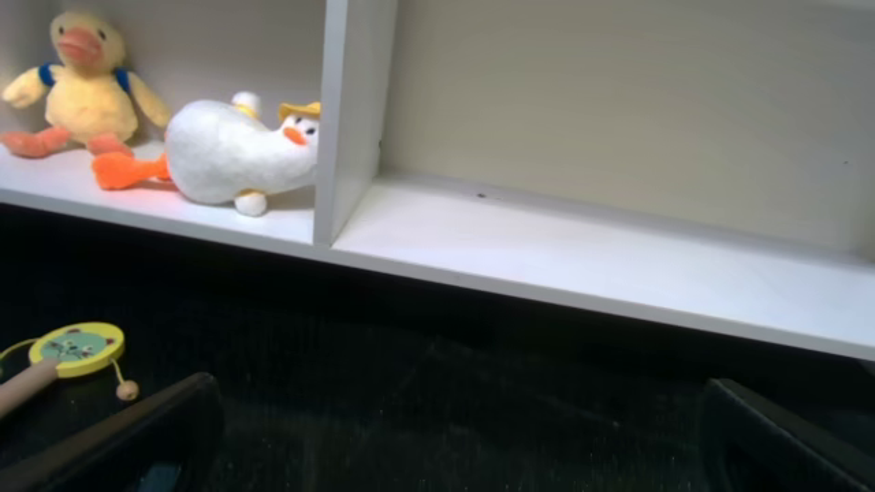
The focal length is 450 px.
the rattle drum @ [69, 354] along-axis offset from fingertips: 14.3 centimetres
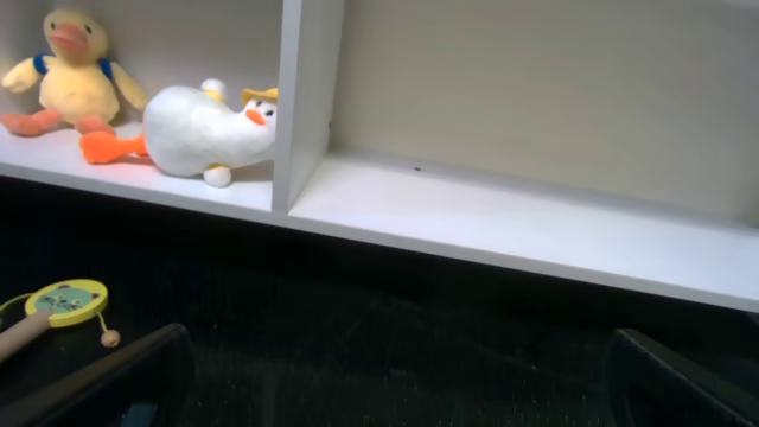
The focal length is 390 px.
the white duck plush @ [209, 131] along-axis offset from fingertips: 23.2 centimetres
